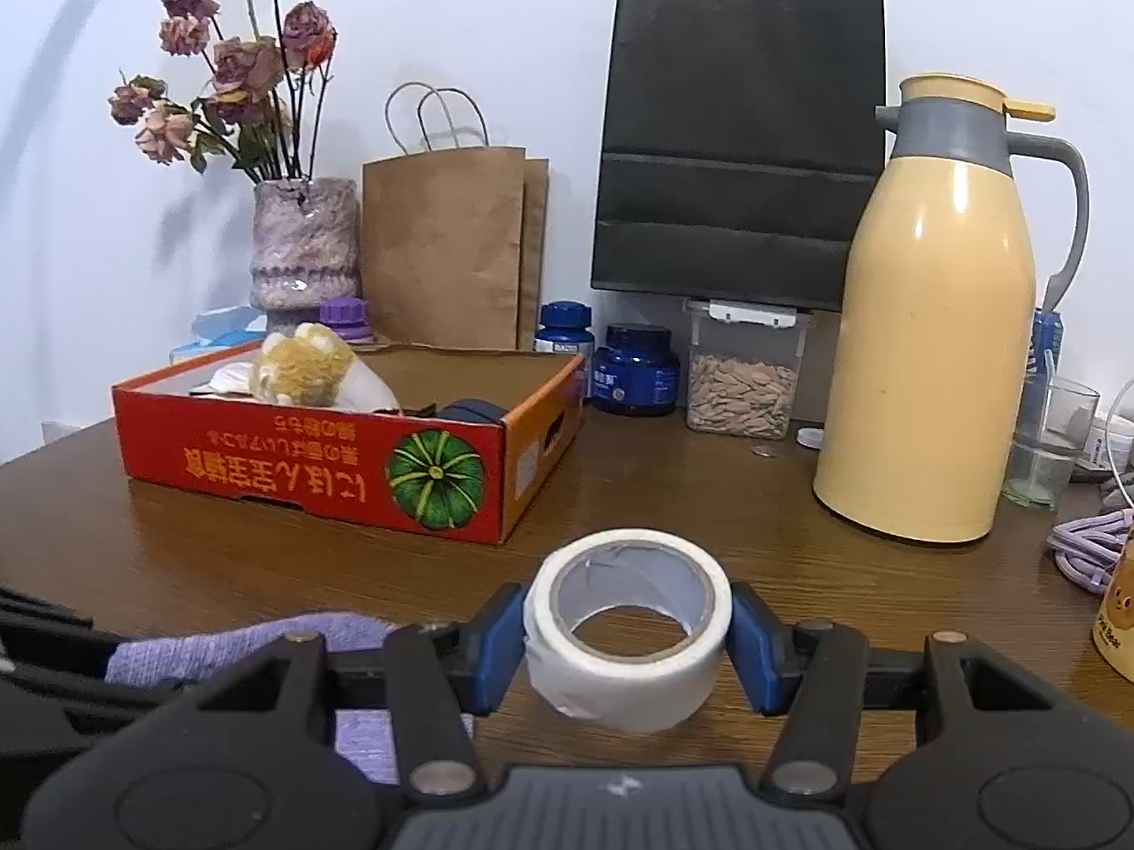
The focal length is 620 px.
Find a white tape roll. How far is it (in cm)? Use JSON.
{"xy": [654, 570], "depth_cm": 15.1}
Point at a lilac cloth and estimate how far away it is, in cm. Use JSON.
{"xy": [144, 663], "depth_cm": 13.0}
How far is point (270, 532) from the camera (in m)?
0.316
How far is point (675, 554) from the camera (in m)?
0.146
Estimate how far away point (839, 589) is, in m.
0.315
